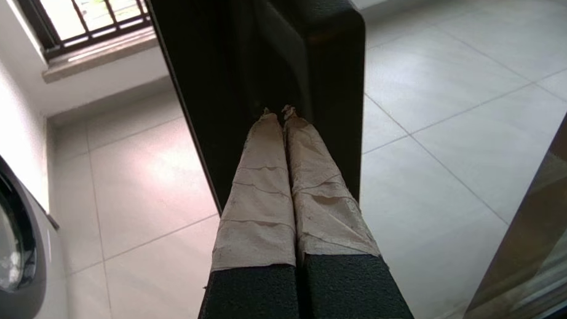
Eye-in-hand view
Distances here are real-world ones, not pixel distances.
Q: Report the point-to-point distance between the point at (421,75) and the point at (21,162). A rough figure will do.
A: 1.6 m
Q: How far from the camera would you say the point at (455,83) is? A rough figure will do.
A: 1.7 m
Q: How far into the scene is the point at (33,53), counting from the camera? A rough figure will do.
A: 1.6 m
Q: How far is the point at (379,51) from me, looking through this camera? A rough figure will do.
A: 1.8 m
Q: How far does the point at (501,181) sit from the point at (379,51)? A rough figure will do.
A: 0.8 m
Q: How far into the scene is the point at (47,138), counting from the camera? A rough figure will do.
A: 1.7 m
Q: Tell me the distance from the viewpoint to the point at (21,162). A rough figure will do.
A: 1.4 m
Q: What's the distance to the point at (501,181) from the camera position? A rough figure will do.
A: 1.4 m
